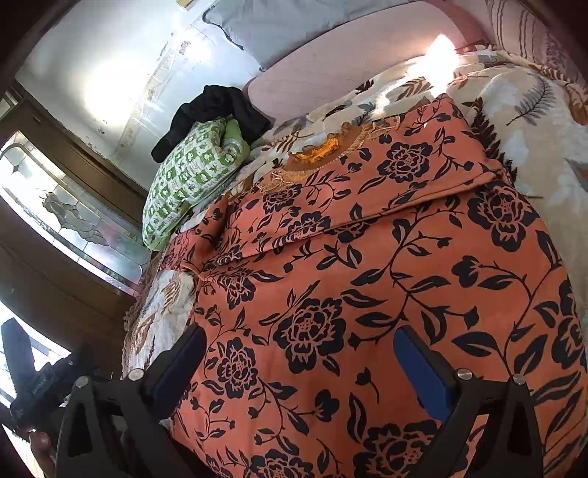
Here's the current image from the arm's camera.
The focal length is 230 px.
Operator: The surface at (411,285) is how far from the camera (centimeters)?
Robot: 16.3 centimeters
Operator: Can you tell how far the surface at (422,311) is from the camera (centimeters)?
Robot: 14.4 centimeters
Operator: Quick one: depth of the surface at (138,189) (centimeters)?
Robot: 107.3 centimeters
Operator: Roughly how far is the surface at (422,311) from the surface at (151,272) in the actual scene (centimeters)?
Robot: 86.8 centimeters
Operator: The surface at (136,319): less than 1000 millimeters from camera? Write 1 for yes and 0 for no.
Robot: 1
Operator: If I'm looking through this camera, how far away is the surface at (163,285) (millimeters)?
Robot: 578 millimeters
